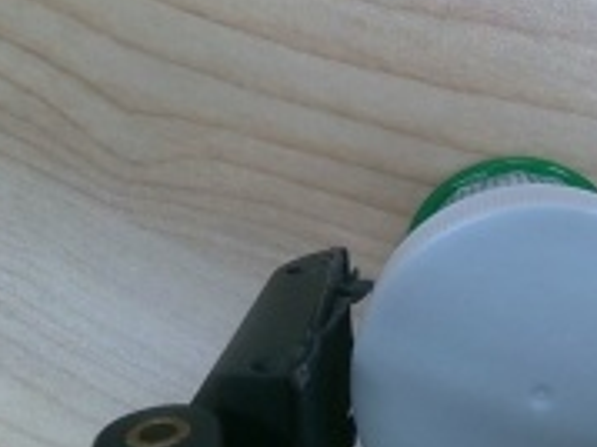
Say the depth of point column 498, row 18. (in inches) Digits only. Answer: 5
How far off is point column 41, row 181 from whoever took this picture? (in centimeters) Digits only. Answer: 14
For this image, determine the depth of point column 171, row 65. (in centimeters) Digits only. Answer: 13
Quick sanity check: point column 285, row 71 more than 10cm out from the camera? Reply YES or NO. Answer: YES
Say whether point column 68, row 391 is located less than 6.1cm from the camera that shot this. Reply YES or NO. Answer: NO
